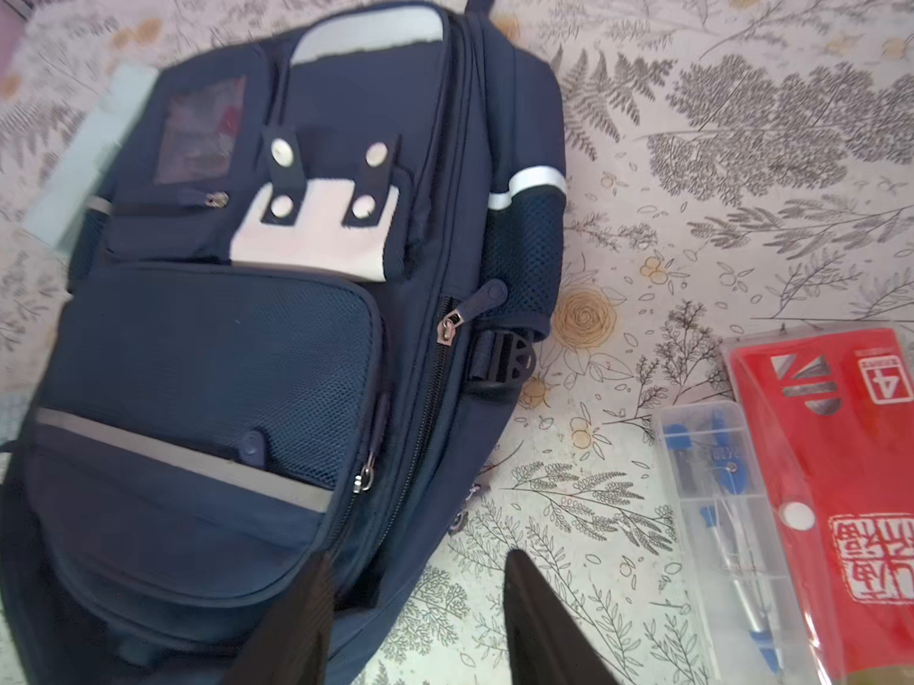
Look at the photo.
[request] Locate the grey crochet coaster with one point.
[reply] No grey crochet coaster visible.
[request] Point to a red packet.
[reply] 866,506
